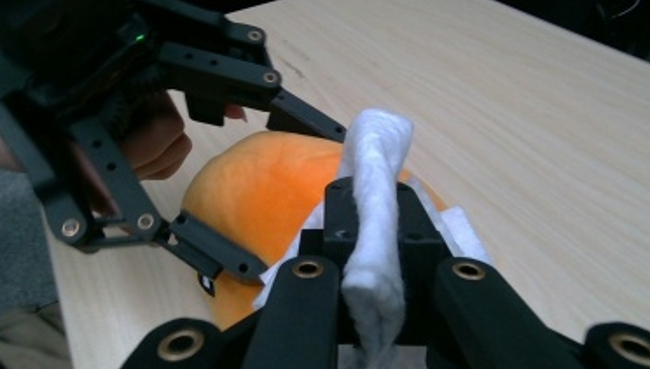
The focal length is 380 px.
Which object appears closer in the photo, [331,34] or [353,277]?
[353,277]

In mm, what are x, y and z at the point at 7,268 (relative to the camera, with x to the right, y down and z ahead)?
(-823, 218, 989)

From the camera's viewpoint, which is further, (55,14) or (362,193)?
(55,14)

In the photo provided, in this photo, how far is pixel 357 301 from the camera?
69 mm

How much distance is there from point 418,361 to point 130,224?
10.1 cm

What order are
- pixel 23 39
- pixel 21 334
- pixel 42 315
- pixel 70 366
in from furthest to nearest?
pixel 42 315, pixel 21 334, pixel 70 366, pixel 23 39

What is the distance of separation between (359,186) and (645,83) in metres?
0.46

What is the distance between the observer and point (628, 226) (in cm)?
26.7

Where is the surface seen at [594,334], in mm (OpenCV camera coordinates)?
(39, 22, 55)

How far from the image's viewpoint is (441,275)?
0.07m

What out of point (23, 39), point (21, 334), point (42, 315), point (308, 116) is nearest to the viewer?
point (23, 39)

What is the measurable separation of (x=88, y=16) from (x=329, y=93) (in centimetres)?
26.5

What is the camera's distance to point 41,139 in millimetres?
133

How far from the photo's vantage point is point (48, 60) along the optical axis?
0.13 m

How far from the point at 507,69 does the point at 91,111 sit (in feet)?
1.34

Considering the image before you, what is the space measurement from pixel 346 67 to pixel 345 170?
33.1 centimetres

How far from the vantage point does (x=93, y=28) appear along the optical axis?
14.3 centimetres

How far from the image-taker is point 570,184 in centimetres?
29.5

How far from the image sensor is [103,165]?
134 mm

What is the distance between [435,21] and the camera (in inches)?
19.51

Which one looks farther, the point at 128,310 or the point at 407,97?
the point at 407,97

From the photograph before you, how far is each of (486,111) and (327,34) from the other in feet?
0.73

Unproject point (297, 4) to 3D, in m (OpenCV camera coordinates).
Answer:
(-0.039, -0.258, 0.541)
